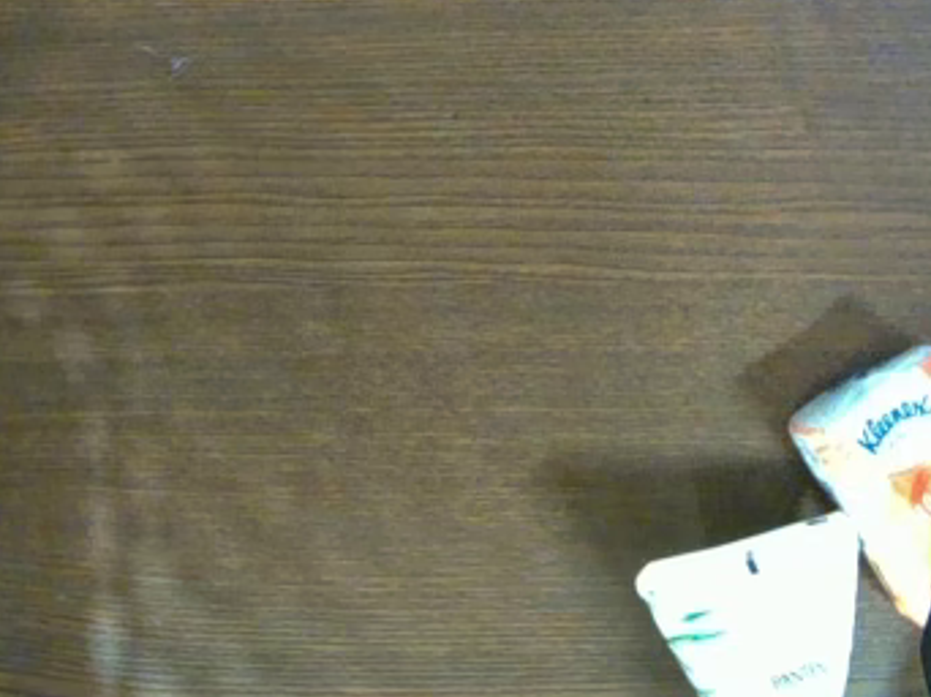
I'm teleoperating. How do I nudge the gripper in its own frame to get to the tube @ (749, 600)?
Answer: Right by 0.095 m, down by 0.120 m, forward by 0.131 m.
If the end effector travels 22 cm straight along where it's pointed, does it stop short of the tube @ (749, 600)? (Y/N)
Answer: N.
